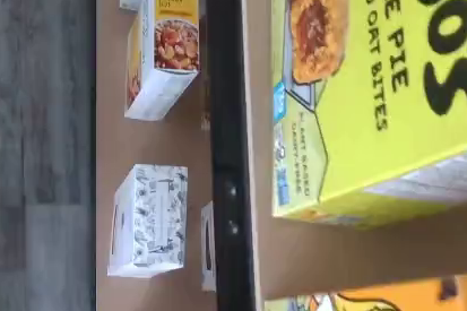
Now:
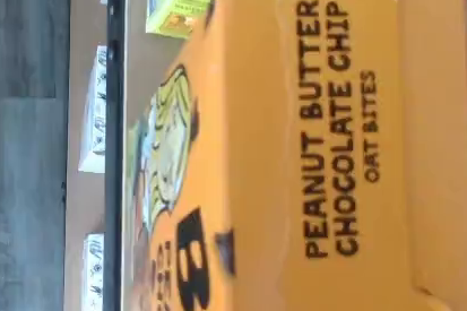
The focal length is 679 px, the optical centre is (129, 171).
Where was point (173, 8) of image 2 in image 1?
[310, 207]
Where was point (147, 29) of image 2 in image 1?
[275, 214]
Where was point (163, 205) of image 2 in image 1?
out of view
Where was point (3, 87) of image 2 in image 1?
[31, 195]
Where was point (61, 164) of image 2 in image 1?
[87, 268]
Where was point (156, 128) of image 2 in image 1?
out of view
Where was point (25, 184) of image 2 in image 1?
[52, 288]
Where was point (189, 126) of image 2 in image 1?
out of view
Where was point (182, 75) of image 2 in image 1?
out of view
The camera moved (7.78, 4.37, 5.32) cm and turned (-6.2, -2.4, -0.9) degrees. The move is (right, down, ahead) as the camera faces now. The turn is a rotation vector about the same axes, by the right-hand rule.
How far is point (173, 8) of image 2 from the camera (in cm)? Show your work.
Same point in image 1: (310, 207)
Lens distortion: small
With the camera's turn undone = (310, 207) rotated by (6.2, 2.4, 0.9) degrees = (341, 137)
Shift in x = 341 - 173 = 168 px
Pixels from centre = 341 - 129 = 212 px
Depth = (focal length * move right - pixels from centre * move ahead) / shift = (679 * 7.78 - 212 * 5.32) / 168 = (5282.62 - 1127.84) / 168 = 4154.78 / 168 = 24.7 cm
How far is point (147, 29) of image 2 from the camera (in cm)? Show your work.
Same point in image 1: (275, 214)
Lens distortion: small
With the camera's turn undone = (275, 214) rotated by (6.2, 2.4, 0.9) degrees = (305, 143)
Shift in x = 305 - 147 = 158 px
Pixels from centre = 305 - 129 = 176 px
Depth = (focal length * move right - pixels from centre * move ahead) / shift = (679 * 7.78 - 176 * 5.32) / 158 = (5282.62 - 936.32) / 158 = 4346.3 / 158 = 27.5 cm
